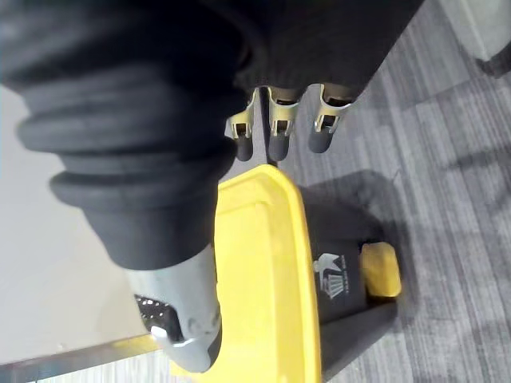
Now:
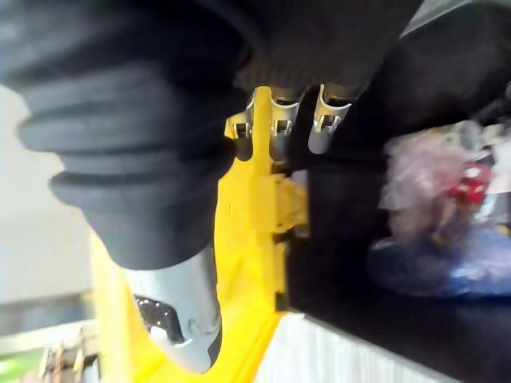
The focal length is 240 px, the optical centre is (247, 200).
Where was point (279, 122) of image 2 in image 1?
on the gripper
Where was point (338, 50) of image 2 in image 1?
on the gripper
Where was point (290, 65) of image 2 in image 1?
on the gripper
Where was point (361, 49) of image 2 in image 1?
on the gripper
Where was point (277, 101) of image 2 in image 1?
on the gripper
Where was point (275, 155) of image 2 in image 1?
on the gripper
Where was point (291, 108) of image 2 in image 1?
on the gripper
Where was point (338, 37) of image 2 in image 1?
on the gripper
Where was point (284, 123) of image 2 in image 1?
on the gripper
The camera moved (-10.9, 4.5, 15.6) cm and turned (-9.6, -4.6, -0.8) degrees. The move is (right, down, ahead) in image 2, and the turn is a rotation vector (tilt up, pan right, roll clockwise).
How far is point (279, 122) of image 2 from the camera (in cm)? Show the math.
Match in image 1: it moves with the camera, so can't triangulate
Estimated depth ≈ 15.0 cm
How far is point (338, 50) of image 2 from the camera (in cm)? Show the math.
Match in image 1: it moves with the camera, so can't triangulate
Estimated depth ≈ 6.4 cm
